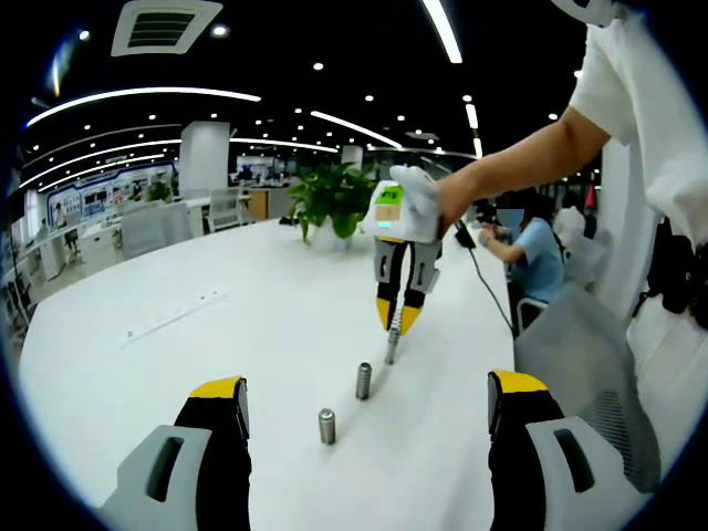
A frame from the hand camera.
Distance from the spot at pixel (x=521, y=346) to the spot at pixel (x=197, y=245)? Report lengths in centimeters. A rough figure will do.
~109 centimeters.
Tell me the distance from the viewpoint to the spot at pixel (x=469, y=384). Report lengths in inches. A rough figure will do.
~11 inches.
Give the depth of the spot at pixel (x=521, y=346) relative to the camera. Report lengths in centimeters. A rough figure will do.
~35 centimeters.
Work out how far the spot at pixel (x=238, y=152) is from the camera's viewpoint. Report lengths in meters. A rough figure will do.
~4.93 meters.
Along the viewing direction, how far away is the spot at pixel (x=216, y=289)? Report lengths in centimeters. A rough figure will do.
~48 centimeters.
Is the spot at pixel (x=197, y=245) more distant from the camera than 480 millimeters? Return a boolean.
True
